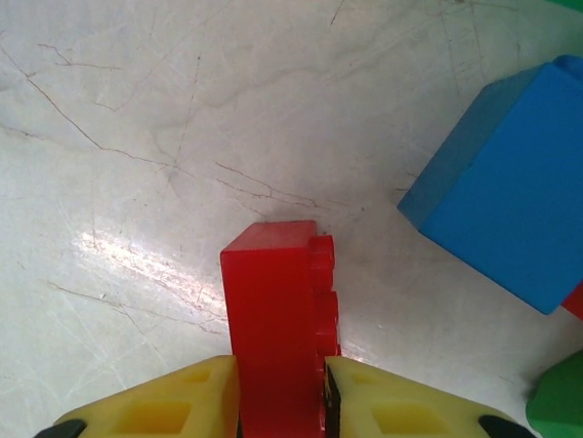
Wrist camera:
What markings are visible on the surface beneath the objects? The pale surface bears thin, irregular brownish lines resembling cracks or veins, along with fine scratches.
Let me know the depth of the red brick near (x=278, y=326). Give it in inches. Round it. About 3 in.
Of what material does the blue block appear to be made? Smooth, rigid plastic
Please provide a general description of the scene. A red toy brick lies on its side between two yellow gripper fingers on a pale, scratched surface. A blue block is to the right, with part of a red object visible beside it. Portions of green objects appear at the upper right and lower right edges.
